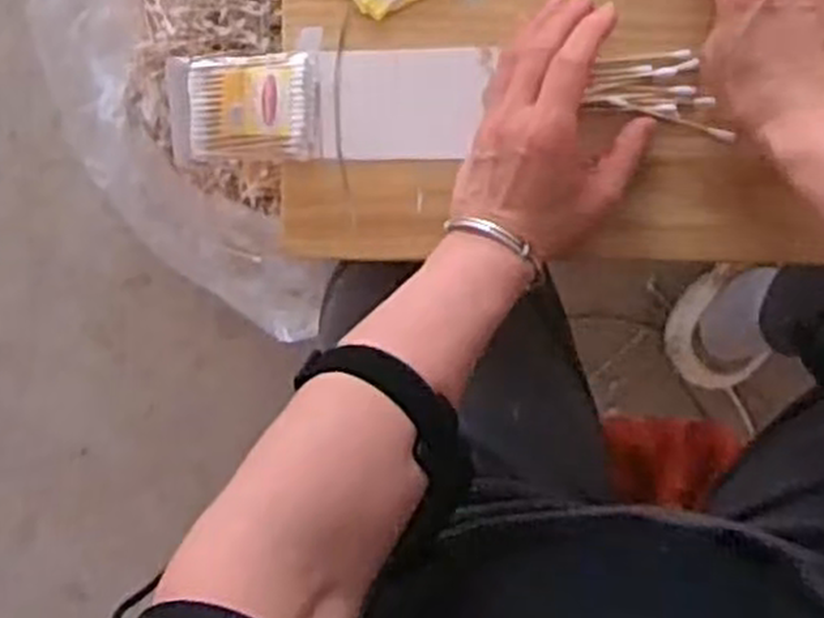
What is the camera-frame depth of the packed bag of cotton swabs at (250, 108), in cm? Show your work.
Edge pixels: (168, 108), (315, 108)
Actual size across the view ≈ 8.5 cm
Apparent size = 315 - 168 = 147 px
Focal length ≈ 930 px
Distance from the camera = focal length * actual size / apparent size = 930 * 8.5 / 147 = 53.8 cm
